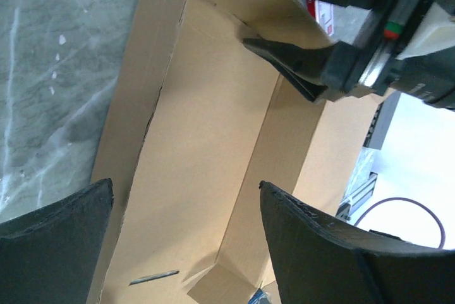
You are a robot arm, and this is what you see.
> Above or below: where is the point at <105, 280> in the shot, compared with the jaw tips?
below
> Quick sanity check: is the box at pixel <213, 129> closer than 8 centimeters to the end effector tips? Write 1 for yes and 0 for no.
0
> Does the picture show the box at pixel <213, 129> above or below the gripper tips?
above
